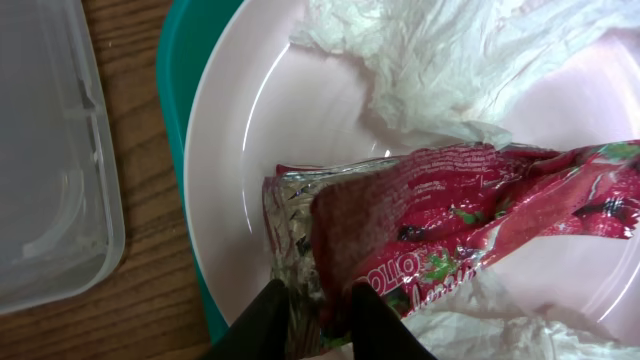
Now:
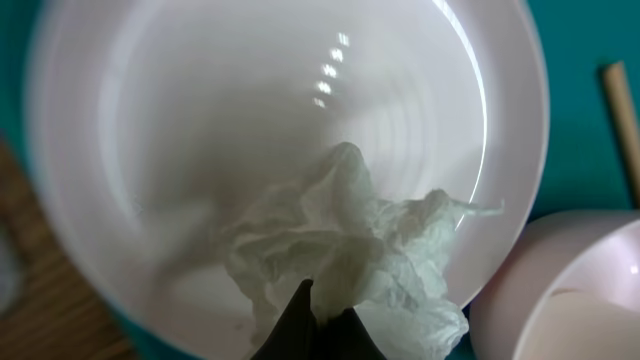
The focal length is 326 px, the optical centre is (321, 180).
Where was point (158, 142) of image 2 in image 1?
[302, 153]
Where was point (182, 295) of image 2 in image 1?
hidden
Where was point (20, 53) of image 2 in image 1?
[208, 50]
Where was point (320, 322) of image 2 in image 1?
on the gripper
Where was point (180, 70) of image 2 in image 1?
[341, 89]
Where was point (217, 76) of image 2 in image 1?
[374, 101]
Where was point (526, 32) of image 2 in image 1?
out of view
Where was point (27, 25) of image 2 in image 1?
[221, 28]
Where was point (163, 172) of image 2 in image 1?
hidden
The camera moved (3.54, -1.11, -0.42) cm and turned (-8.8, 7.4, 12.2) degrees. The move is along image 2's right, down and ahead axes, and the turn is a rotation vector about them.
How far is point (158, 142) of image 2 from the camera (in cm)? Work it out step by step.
In image 1: (302, 153)
Lens distortion: small
Without the rotation = (302, 153) rotated by (8.8, -7.4, -12.2) degrees = (247, 110)
Disparity in x = 247 - 158 = 89 px
Pixels from centre = 247 - 321 = -74 px
Depth = (focal length * move right - pixels from centre * move ahead) / disparity = (326 * 3.54 - (-74) * (-0.42)) / 89 = (1154.04 - 31.08) / 89 = 1122.96 / 89 = 12.6 cm
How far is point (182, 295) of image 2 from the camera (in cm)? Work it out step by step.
In image 1: hidden, so can't triangulate
Estimated depth ~ 13.1 cm
